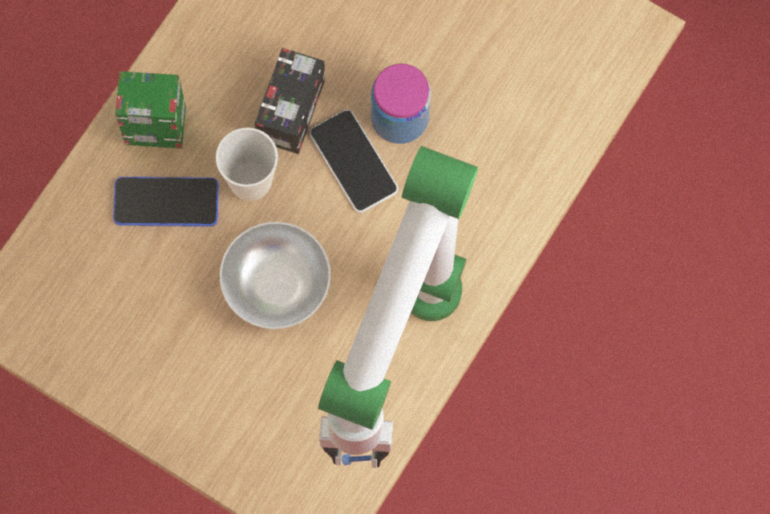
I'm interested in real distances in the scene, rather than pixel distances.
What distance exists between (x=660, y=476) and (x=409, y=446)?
40.99 inches

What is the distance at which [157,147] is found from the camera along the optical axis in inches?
122.69

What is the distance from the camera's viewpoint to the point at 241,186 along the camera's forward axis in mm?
2991

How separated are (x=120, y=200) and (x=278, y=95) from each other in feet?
0.91

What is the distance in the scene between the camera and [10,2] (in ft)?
13.64

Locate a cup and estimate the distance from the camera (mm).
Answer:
(247,162), 3107 mm

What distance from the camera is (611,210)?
4055 mm

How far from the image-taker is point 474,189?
3.10 m

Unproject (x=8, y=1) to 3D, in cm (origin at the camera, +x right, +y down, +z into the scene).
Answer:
(-74.1, -50.3, 415.7)

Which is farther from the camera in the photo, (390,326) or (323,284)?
(323,284)

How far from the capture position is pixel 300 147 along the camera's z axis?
3108 mm

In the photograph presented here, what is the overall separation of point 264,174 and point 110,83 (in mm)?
1093

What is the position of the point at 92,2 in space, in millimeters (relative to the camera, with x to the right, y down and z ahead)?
(-576, -501, 4159)

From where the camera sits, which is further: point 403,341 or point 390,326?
point 403,341

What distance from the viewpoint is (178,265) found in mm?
3067

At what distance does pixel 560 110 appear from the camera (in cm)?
314.0

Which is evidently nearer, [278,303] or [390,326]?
[390,326]

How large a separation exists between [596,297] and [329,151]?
1.04 m
